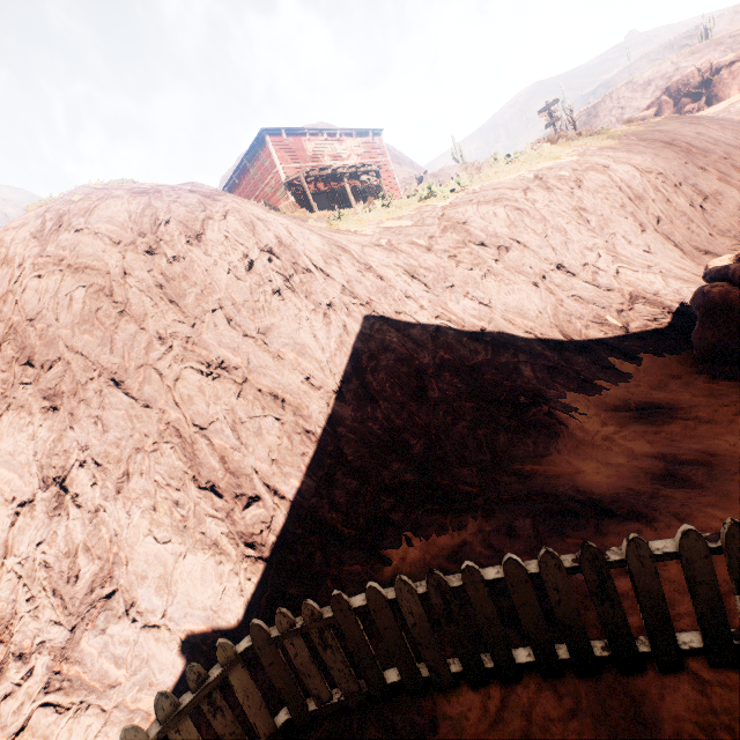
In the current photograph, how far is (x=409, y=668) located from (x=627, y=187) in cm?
1104

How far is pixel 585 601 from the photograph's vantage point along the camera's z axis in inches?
120

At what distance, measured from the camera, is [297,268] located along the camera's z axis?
6746 millimetres

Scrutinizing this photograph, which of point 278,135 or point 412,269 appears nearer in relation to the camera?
point 412,269

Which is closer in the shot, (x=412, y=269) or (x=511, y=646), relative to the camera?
(x=511, y=646)

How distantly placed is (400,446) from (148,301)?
485 cm

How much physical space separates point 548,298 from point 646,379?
2345 mm

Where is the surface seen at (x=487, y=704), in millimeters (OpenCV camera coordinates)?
(829, 2364, 2613)

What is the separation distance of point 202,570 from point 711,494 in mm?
5403

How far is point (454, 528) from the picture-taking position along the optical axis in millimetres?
4312

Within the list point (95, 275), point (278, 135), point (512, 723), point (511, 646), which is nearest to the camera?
point (512, 723)

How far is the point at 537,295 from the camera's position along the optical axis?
7.46 meters

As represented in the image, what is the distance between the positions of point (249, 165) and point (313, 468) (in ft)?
81.6

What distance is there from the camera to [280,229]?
23.6ft

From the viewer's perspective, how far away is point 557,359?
668cm

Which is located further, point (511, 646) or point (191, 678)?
point (511, 646)

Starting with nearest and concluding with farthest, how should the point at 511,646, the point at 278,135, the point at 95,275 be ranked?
the point at 511,646 < the point at 95,275 < the point at 278,135

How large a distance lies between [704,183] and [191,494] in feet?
49.4

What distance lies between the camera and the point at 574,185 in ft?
29.1

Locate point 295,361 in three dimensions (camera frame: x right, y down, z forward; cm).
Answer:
(-121, -14, 600)

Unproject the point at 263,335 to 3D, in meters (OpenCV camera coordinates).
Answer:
(-1.76, -0.56, 6.09)

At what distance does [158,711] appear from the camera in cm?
244

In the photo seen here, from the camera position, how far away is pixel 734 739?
2.02 meters
